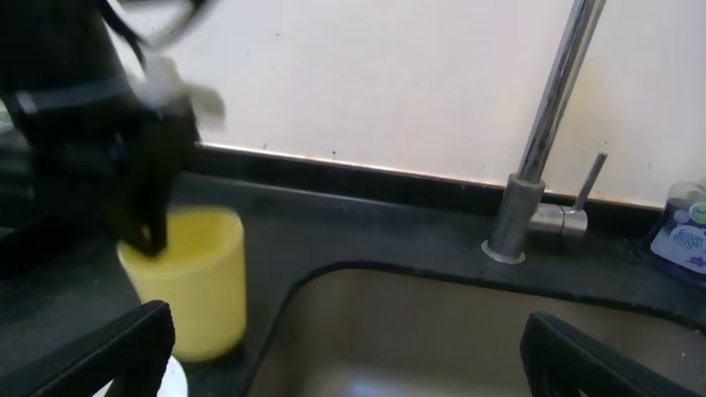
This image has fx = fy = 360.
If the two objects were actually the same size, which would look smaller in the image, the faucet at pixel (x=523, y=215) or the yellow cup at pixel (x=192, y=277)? the faucet
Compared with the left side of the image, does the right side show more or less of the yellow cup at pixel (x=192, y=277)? less
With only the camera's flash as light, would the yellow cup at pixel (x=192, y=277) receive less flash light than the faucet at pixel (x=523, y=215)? no
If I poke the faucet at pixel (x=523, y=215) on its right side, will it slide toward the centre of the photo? yes
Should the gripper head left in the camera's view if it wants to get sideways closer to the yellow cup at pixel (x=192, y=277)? yes
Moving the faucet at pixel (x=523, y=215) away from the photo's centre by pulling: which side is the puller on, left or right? right
